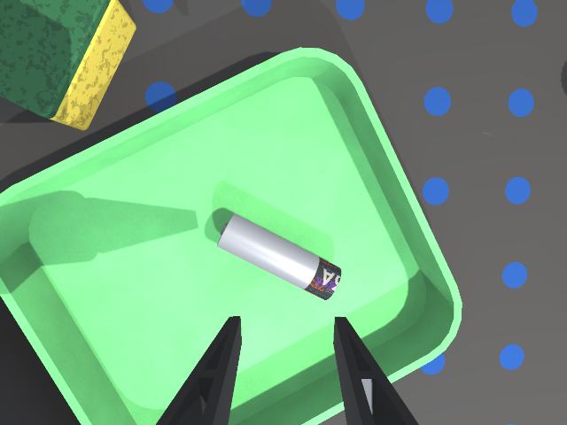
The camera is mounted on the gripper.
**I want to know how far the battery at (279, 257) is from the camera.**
17.8 centimetres

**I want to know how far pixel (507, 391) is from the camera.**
22.2 centimetres

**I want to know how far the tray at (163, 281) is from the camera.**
19.4 centimetres

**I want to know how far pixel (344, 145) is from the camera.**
19.9 centimetres

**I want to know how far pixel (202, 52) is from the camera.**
19.1 centimetres

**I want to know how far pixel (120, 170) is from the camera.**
18.8 centimetres

